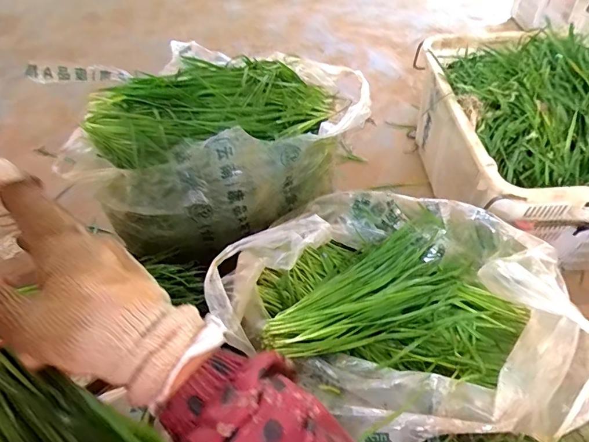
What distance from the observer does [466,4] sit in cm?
197.0

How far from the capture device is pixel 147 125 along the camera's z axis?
770mm

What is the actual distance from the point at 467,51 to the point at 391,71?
587mm

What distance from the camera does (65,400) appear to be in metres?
0.279

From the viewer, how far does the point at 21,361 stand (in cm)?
25.8

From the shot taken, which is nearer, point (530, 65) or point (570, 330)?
point (570, 330)

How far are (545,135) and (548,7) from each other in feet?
3.431

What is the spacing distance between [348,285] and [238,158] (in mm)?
307

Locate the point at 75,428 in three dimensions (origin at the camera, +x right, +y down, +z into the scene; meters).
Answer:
(-0.149, 0.141, 0.281)

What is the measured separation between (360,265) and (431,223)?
0.666 feet

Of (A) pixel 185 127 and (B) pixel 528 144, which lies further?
(B) pixel 528 144

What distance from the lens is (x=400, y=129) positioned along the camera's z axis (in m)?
1.365

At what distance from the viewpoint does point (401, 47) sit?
5.625 ft

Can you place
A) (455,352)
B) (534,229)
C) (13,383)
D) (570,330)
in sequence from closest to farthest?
1. (13,383)
2. (570,330)
3. (455,352)
4. (534,229)

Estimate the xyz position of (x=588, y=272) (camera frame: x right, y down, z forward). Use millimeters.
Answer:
(736, 130, 1034)

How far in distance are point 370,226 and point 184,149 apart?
39.0cm

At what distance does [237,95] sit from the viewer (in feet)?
2.735

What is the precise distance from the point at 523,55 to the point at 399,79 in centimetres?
66.5

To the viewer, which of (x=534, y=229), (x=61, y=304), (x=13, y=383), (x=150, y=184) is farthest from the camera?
(x=534, y=229)

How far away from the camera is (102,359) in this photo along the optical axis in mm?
221

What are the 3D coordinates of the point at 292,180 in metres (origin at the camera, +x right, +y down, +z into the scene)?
(-0.004, -0.083, 0.843)

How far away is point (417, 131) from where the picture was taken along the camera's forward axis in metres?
1.308

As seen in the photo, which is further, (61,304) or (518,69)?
(518,69)
